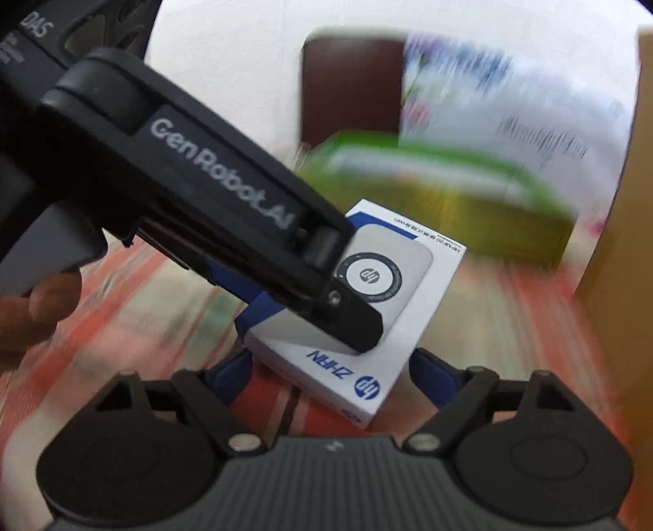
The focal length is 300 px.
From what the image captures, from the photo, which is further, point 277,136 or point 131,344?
point 277,136

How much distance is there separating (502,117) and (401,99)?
6.27 inches

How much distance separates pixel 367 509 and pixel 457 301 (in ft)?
0.680

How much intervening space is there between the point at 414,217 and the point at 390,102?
25.3 cm

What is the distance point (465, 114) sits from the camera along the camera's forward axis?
37.5 centimetres

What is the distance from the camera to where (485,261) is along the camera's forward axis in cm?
27.3

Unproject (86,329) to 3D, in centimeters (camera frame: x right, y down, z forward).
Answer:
(-18.5, 3.6, 16.6)

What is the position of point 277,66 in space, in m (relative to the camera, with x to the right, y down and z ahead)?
(-0.098, -0.365, 0.415)

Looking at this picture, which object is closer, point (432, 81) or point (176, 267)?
point (176, 267)

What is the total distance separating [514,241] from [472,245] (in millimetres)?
44

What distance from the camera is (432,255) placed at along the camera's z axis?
5.76 inches

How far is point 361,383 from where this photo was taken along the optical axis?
115mm

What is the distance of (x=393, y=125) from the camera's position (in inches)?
16.31

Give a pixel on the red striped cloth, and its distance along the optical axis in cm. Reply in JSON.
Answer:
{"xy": [510, 311], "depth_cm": 21.6}

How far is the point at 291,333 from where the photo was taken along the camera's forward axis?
12.7 cm

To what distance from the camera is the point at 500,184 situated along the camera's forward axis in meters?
0.394

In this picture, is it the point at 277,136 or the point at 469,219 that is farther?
the point at 277,136

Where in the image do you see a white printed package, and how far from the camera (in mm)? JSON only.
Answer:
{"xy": [510, 102], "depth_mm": 343}

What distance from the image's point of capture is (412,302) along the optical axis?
0.128 metres
